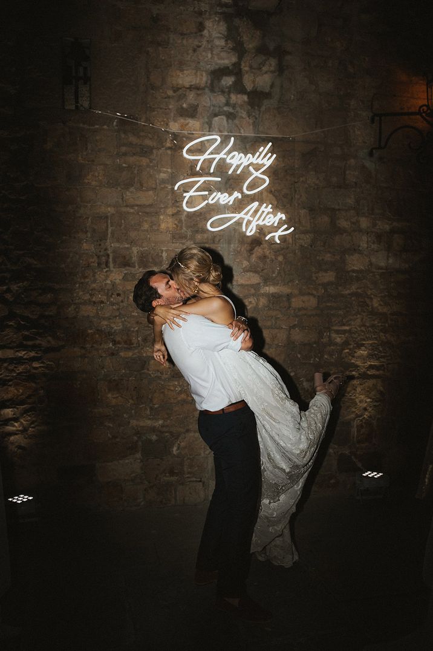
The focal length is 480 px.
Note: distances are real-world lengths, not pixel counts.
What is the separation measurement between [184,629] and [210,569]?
0.43 m

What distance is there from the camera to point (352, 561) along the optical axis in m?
3.36

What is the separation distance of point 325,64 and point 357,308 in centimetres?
213

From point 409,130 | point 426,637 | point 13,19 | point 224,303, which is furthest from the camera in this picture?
point 409,130

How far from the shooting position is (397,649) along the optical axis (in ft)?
7.34

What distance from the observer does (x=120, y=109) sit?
3863mm

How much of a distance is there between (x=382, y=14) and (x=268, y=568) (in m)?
4.58

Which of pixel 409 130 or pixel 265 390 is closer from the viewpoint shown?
pixel 265 390

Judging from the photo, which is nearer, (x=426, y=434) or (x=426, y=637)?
(x=426, y=637)

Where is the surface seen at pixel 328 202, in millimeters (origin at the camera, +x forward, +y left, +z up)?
(4289, -994, 1091)

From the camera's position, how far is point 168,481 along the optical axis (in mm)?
4184

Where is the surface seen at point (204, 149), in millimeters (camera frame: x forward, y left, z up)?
(4004, 103, 1453)

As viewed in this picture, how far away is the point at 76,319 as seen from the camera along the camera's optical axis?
393cm

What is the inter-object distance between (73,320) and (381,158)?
120 inches

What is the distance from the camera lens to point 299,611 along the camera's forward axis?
2828 mm

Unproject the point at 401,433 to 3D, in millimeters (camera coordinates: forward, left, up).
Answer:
(4566, -1743, -1019)

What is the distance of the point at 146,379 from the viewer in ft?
13.4

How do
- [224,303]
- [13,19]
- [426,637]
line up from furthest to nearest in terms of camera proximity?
[13,19]
[224,303]
[426,637]

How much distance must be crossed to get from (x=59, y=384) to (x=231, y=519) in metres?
1.89

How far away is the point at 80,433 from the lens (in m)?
4.01

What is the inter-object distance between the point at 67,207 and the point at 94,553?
2606 millimetres

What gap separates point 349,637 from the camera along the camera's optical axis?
262 cm

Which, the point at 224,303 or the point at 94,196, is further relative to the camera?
the point at 94,196
